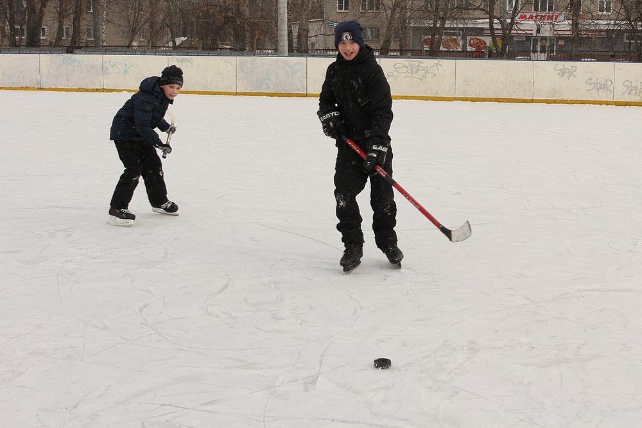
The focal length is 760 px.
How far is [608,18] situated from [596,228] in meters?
26.8

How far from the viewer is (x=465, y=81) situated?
48.1 feet

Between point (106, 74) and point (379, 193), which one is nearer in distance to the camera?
point (379, 193)

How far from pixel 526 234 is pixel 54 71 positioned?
1316 centimetres

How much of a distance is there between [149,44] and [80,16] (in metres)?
13.4

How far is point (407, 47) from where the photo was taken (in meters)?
40.1

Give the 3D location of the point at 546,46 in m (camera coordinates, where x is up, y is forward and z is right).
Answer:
(8.71, 39.66, 11.69)

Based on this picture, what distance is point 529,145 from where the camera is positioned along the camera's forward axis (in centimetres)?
887

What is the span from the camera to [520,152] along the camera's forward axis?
840 centimetres

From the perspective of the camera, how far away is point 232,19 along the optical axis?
3331cm

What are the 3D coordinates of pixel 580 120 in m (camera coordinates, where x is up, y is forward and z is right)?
(1.38, 11.34, 3.85)

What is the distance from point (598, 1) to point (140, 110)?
28.9m

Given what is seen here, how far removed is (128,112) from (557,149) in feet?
17.4

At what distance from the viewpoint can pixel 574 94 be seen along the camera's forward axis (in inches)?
561

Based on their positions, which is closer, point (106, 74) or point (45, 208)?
point (45, 208)

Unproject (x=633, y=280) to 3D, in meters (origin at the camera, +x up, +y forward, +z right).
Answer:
(-0.34, 3.85, 1.57)

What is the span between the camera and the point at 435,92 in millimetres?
14742

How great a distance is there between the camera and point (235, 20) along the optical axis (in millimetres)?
33406

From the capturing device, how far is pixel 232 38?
114 ft

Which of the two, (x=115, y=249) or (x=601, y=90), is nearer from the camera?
(x=115, y=249)

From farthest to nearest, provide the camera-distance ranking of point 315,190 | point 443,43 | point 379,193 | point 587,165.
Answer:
point 443,43, point 587,165, point 315,190, point 379,193

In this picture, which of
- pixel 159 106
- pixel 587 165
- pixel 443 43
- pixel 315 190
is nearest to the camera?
pixel 159 106

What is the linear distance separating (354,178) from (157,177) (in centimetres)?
185
